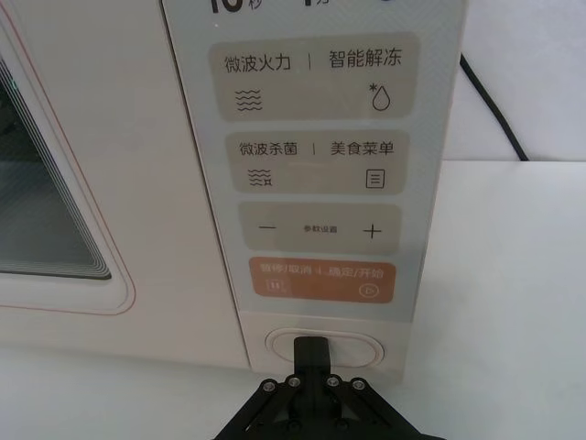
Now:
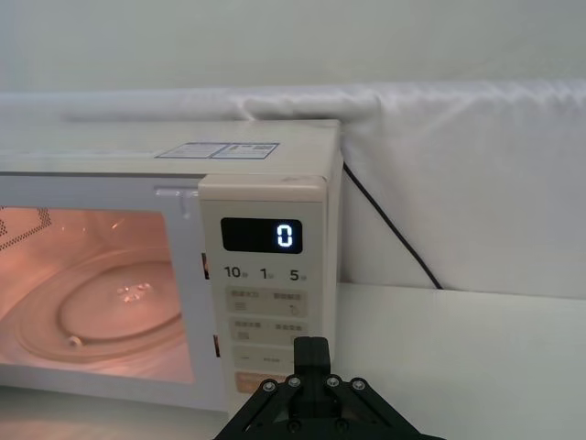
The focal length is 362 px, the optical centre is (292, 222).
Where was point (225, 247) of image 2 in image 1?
out of view
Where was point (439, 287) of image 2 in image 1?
[523, 158]
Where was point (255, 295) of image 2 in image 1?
[283, 64]
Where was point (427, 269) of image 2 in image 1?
[511, 132]
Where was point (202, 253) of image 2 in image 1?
out of view
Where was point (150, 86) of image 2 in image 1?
out of view
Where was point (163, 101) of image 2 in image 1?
out of view
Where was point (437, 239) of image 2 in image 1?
[534, 83]
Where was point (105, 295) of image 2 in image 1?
hidden
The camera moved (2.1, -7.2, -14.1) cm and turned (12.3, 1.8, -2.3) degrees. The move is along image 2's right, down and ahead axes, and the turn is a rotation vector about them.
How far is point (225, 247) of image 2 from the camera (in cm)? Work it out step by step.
Same point in image 1: out of view, so can't triangulate
Depth by eye ≈ 23.8 cm
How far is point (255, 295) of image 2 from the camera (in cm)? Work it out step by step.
Same point in image 1: (283, 64)
Lens distortion: small
Corrected for the turn = (283, 64) rotated by (-12.3, -1.8, 2.3) degrees = (277, 149)
Parallax in y = 149 − 295 = -146 px
Pixels from centre = 149 − 222 = -73 px
Depth = (focal length × move down − pixels from centre × move ahead) / parallax = (362 × (-7.2) − (-73) × (-14.1)) / (-146) = (-2606.4 − 1029.3) / (-146) = -3635.7 / (-146) = 24.9 cm
